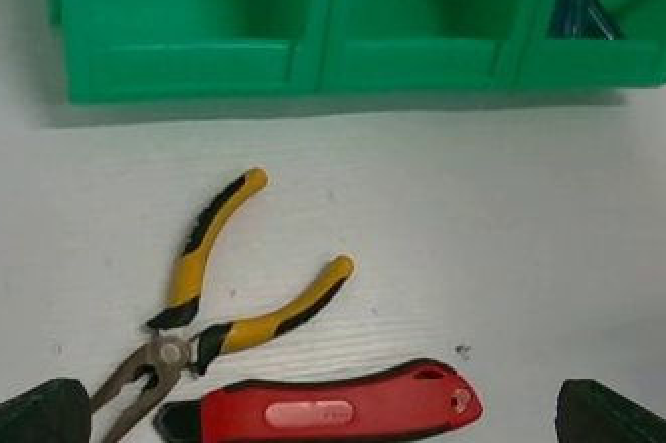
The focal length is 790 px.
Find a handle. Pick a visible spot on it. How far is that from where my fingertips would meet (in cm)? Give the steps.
Where the fingertips would meet: pixel (320, 395), depth ≈ 14.9 cm
Handle: pixel (222, 339), depth ≈ 36.4 cm
Ahead = object depth - fingertip depth = 36.4 - 14.9 = 21.5 cm
Right of the fingertips ≈ -5.4 cm
Down from the fingertips ≈ -0.2 cm
Total distance = sqrt(ahead^2 + right^2 + down^2) = sqrt(21.5^2 + (-5.4)^2 + (-0.2)^2) = 22.2 cm
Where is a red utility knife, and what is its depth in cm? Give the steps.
Pixel: (419, 399)
Opposite edges: (160, 431), (476, 394)
Size in pixels = sqrt((476 - 160)^2 + (431 - 394)^2) = 318 px
Physical size ≈ 15.6 cm
Depth = focal length * physical size / size in pixels = 790 * 15.6 / 318 = 38.8 cm
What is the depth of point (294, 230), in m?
0.403
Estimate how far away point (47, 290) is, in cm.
35.1
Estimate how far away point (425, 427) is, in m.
0.386
